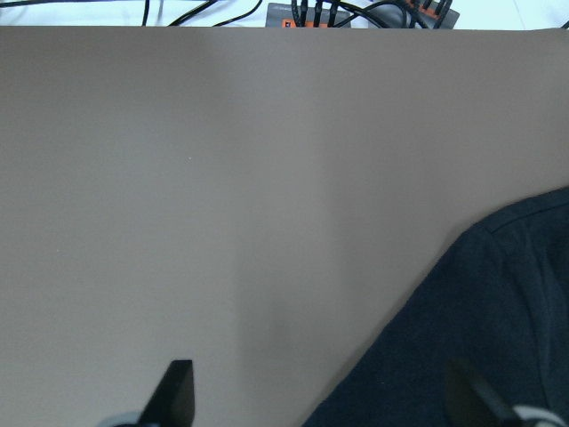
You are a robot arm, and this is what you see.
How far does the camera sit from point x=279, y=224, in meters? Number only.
0.313
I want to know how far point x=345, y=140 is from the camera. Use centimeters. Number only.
35.0
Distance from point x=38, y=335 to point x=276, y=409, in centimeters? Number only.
15.8
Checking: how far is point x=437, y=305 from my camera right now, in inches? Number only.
11.5
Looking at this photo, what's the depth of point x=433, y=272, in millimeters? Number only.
302
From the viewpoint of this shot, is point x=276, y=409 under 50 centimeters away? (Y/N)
Y
